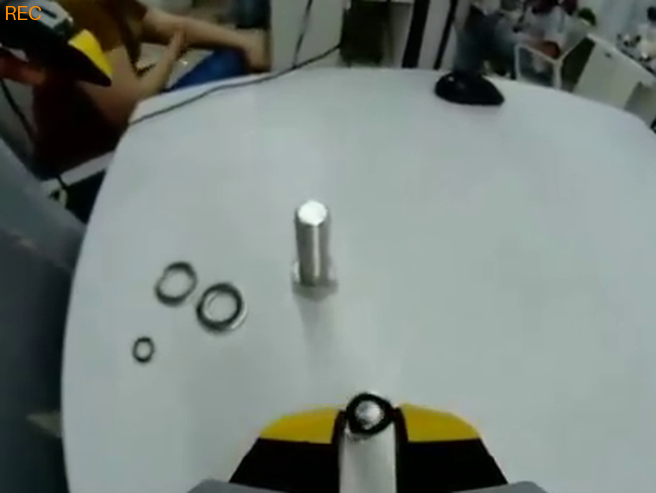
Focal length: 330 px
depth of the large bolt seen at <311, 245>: 7.2 in
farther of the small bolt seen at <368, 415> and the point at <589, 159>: the point at <589, 159>
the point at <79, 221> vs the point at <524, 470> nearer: the point at <524, 470>
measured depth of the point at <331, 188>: 11.0 in
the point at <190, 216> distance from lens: 10.2 in
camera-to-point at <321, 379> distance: 7.2 in
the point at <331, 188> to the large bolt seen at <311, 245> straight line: 4.3 in
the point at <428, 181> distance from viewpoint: 11.4 in
